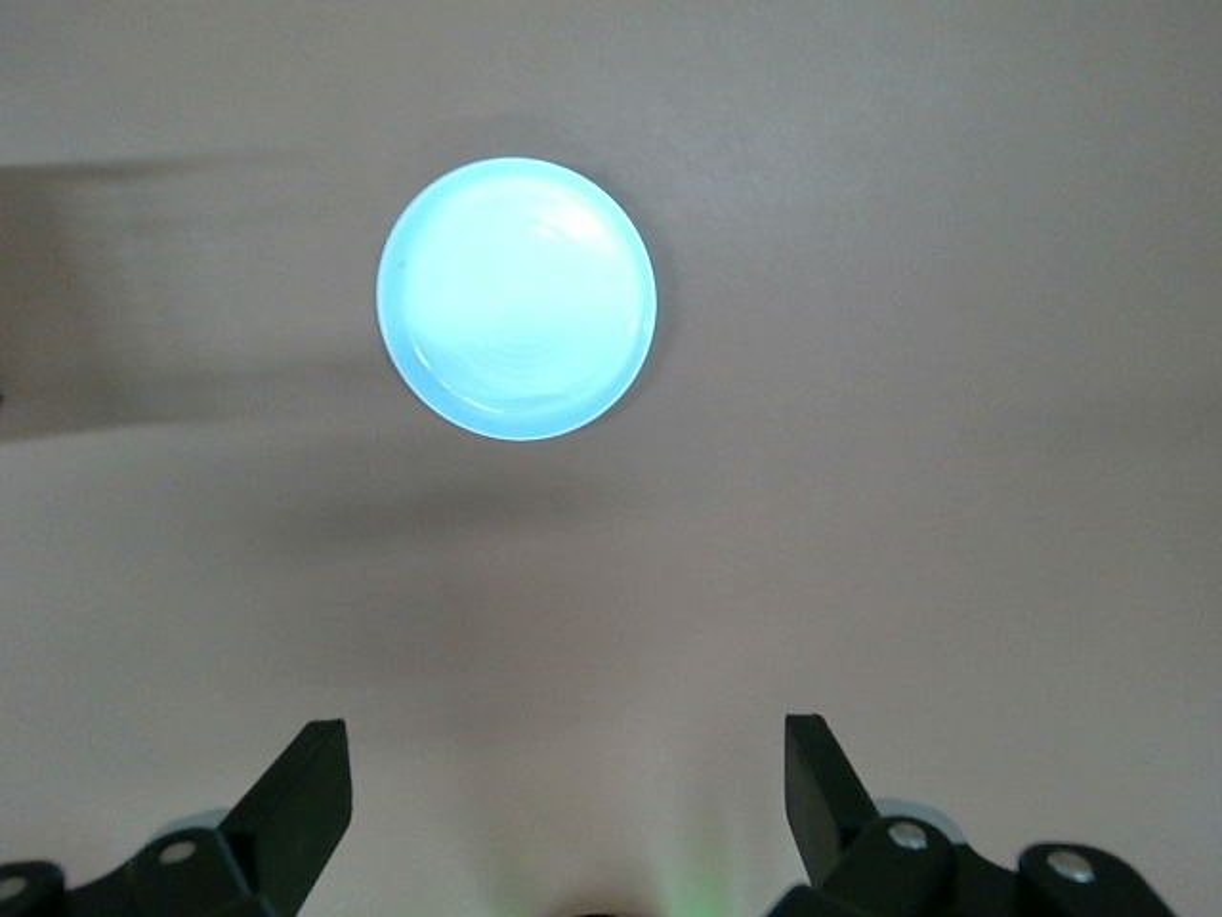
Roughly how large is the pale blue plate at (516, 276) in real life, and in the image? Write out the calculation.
True size ~ 18.7 cm
Opposite edges: (516, 159), (516, 440)
Apparent size = 440 - 159 = 281 px
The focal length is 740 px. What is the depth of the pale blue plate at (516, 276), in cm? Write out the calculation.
Distance from the camera = focal length * true size / apparent size = 740 * 18.7 / 281 = 49.2 cm
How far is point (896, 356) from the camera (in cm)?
52.6
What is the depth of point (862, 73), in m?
0.473
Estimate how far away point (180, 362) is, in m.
0.510
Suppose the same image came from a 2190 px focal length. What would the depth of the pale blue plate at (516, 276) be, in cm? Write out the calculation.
Distance from the camera = focal length * true size / apparent size = 2190 * 18.7 / 281 = 145.7 cm
